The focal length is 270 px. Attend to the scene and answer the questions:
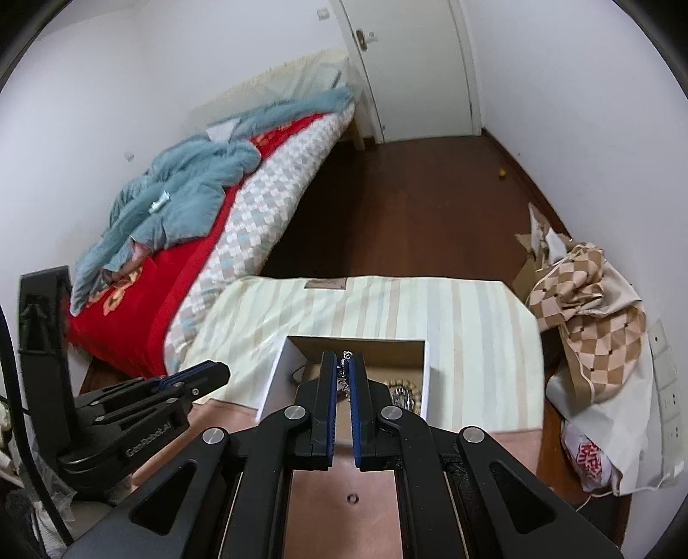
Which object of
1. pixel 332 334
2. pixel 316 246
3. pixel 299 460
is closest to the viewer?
pixel 299 460

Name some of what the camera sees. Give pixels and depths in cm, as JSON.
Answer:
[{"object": "red blanket", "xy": [171, 275], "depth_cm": 54.8}]

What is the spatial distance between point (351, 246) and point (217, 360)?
2.931 feet

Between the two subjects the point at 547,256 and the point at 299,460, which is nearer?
the point at 299,460

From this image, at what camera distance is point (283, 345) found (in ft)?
1.039

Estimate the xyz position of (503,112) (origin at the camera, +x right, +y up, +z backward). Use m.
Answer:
(1.019, 1.132, -1.151)

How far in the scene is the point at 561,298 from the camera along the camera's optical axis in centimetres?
45.7

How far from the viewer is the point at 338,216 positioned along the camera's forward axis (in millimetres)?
1385

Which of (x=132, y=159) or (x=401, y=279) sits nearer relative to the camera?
(x=401, y=279)

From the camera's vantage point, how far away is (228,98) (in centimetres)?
165.8

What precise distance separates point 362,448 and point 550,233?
894mm

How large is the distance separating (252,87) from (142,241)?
1755 millimetres

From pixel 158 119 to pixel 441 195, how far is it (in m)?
2.466

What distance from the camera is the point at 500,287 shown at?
13.74 inches

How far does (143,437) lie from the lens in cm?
8.6

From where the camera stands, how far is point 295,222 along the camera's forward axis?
1.455 metres

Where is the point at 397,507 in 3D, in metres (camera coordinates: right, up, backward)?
(0.061, -0.238, -0.218)

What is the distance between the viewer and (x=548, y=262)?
0.619 m
